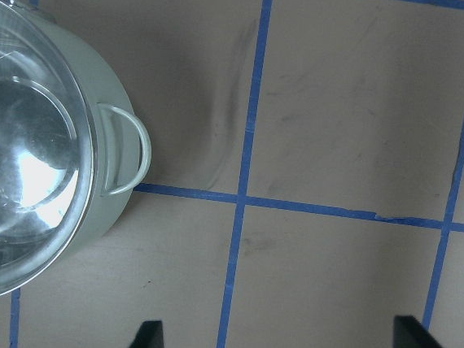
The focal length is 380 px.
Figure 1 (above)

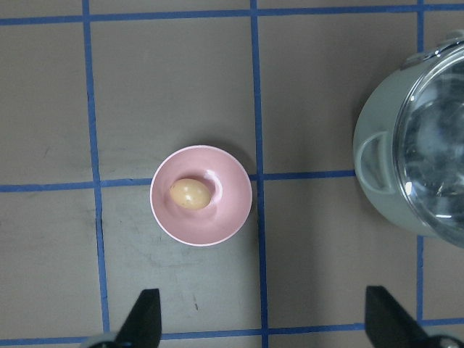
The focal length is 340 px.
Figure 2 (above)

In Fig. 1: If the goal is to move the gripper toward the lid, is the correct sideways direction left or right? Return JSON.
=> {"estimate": "left"}
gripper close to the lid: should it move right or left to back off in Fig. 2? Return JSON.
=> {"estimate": "left"}
